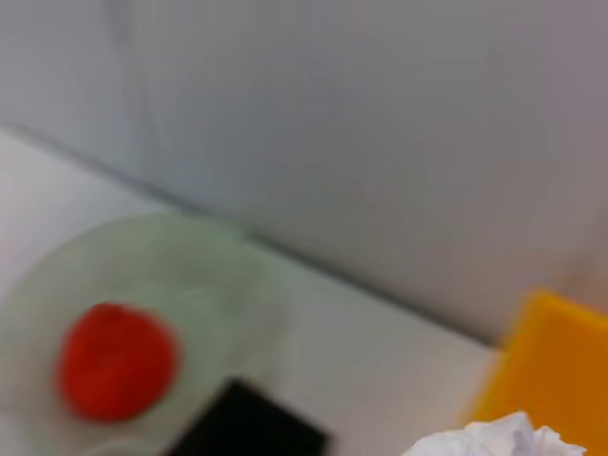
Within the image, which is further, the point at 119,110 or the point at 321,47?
the point at 119,110

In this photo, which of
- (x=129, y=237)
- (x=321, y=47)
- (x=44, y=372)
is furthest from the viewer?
(x=129, y=237)

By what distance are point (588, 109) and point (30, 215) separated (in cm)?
52.1

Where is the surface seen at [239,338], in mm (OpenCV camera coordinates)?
(-57, 88, 464)

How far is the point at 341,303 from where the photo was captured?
49.6 centimetres

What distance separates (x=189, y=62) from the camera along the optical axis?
45.8 centimetres

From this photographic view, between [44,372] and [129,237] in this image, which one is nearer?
[44,372]

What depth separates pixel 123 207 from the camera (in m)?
0.594

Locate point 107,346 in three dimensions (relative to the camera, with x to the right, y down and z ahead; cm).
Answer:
(-14.2, 8.2, 40.8)

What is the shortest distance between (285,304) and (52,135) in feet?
1.199

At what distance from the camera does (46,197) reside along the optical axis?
24.11 inches

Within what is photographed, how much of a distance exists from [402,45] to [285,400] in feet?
0.874

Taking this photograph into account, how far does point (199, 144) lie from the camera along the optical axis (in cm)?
51.7

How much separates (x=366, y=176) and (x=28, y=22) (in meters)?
0.368

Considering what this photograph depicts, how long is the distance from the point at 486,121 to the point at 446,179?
55 mm

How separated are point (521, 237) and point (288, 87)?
0.633 ft

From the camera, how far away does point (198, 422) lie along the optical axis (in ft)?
1.034

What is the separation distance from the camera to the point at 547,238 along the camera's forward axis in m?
0.380

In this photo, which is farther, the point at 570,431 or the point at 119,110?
the point at 119,110

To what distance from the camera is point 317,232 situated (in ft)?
1.654

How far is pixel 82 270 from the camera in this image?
1.589 feet

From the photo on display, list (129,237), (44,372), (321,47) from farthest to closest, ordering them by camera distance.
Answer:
(129,237)
(44,372)
(321,47)

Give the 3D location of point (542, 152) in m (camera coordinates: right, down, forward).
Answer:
(0.137, -0.045, 0.341)
